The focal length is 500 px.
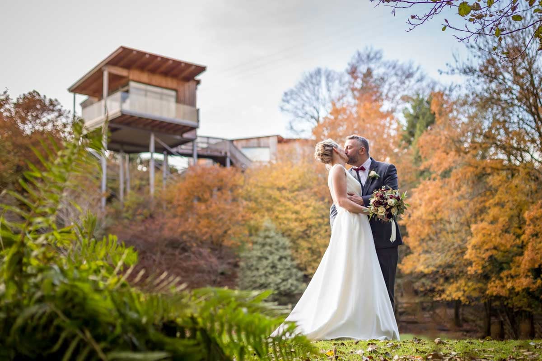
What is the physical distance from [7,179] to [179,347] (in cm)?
1697

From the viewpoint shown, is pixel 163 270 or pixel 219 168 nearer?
pixel 163 270

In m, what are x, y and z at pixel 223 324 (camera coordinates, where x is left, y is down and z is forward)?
(0.11, 0.33, 1.15)

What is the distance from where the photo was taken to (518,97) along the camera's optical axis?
49.1 feet

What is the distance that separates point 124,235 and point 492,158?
49.0ft

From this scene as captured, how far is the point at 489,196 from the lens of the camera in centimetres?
1589

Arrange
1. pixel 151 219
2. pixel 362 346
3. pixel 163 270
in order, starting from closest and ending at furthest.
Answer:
pixel 362 346
pixel 163 270
pixel 151 219

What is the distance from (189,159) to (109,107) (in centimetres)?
1240

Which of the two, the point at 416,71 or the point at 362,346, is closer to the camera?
the point at 362,346

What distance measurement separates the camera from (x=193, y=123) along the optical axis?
89.9 feet

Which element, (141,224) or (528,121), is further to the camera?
(141,224)

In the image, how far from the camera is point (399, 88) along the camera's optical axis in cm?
3509

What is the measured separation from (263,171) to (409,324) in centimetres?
985

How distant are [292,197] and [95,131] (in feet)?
75.0

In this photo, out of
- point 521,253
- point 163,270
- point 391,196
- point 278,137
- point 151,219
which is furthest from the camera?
point 278,137

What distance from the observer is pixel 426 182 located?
17312mm

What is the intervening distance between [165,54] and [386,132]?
51.2 ft

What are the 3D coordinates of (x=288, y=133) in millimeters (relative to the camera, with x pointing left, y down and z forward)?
(-1219, -3193, 34156)

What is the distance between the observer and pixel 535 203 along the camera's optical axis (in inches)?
538

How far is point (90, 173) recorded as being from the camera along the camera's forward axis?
1.30m

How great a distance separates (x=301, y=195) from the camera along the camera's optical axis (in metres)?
23.8

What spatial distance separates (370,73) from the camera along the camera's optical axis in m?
34.7

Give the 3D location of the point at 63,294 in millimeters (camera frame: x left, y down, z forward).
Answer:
(425, 234, 1027)
